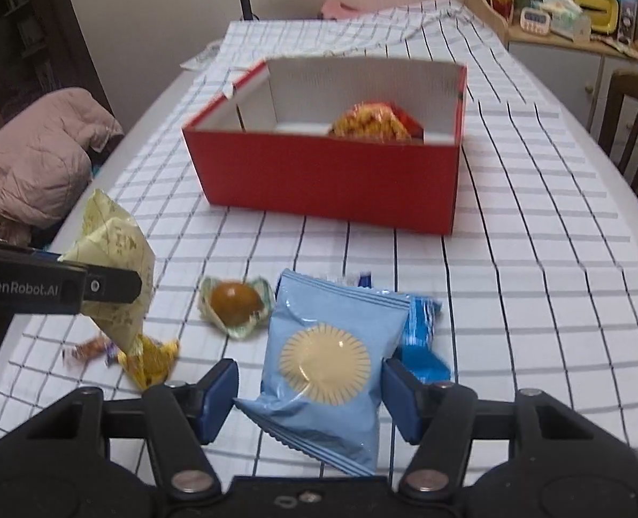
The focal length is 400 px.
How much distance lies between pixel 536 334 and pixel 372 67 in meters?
0.39

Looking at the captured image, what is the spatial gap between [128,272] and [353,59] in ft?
1.41

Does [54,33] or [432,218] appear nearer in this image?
[432,218]

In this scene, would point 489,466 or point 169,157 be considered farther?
point 169,157

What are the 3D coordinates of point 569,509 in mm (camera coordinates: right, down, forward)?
(38, 37, 42)

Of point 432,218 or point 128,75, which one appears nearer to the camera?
point 432,218

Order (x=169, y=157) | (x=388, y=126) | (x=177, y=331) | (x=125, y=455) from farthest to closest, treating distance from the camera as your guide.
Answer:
(x=169, y=157) > (x=388, y=126) > (x=177, y=331) > (x=125, y=455)

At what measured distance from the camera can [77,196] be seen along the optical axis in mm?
986

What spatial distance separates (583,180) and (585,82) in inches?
25.70

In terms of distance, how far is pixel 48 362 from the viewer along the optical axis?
33.8 centimetres

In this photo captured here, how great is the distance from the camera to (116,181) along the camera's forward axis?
0.56 metres

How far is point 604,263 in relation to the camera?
1.100ft

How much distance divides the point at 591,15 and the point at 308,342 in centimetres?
127.6

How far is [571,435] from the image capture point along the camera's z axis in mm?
68

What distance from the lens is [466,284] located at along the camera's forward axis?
345mm

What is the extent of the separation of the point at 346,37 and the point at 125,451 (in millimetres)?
964

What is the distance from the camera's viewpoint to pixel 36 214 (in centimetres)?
89.7

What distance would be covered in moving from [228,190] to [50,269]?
1.077ft

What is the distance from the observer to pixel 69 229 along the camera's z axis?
49.1cm

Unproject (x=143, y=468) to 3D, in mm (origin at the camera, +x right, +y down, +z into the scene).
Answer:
(-138, 163, 259)

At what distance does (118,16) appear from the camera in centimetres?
103.4

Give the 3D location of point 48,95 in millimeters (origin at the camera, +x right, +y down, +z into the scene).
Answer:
(-843, -524, 965)

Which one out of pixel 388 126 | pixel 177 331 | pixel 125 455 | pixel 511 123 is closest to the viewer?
pixel 125 455
